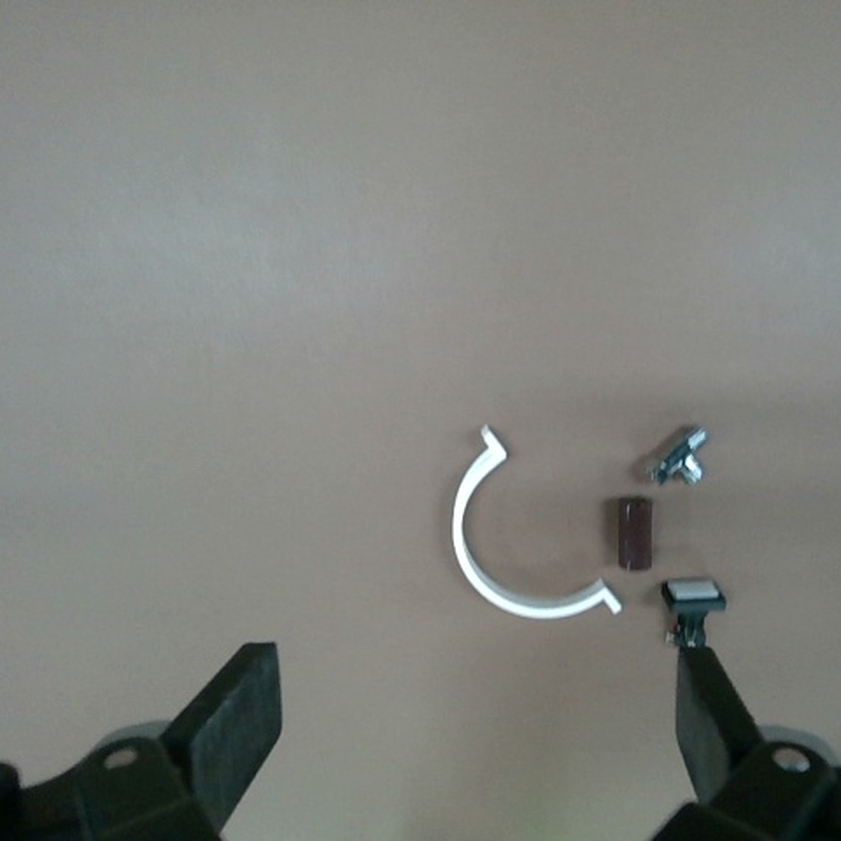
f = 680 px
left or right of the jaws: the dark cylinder Right
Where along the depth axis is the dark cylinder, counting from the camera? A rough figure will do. 58 centimetres
